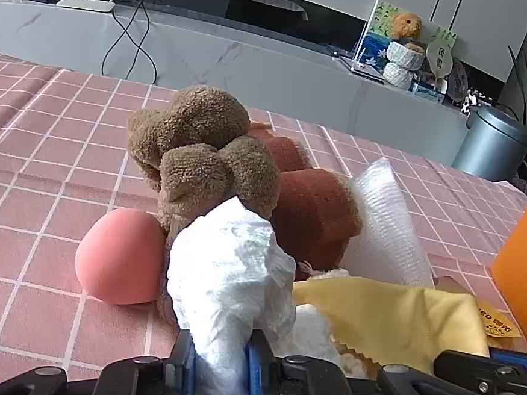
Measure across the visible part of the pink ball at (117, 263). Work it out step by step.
Real size ≈ 5.0 cm
Endpoints: (113, 304), (124, 208)
Size in the image = √((124 − 113)² + (304 − 208)²) = 97 px
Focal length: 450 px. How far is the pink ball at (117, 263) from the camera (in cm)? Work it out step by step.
Depth = focal length × real size ÷ size in the image = 450 × 5.0 ÷ 97 = 23.2 cm
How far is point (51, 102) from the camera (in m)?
0.430
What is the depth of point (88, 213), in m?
0.297
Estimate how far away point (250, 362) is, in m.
0.123
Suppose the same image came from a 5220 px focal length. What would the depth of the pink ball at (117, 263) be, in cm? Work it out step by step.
Depth = focal length × real size ÷ size in the image = 5220 × 5.0 ÷ 97 = 269.1 cm
